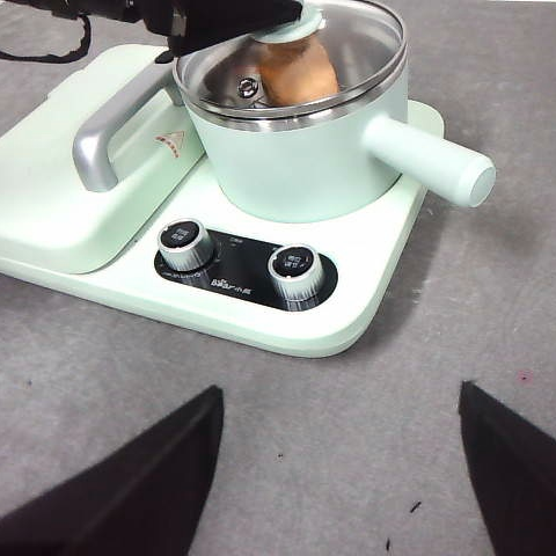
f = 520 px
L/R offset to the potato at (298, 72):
left by 1.1 in
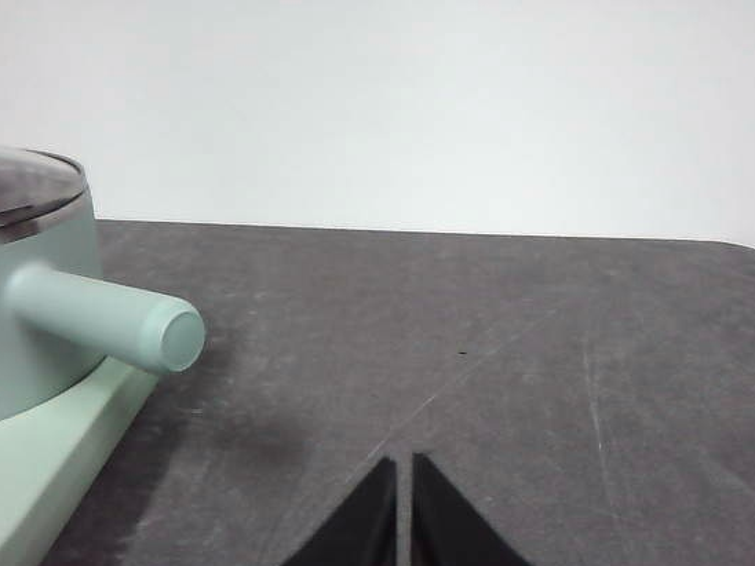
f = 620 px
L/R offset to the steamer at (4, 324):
left by 6.6 in
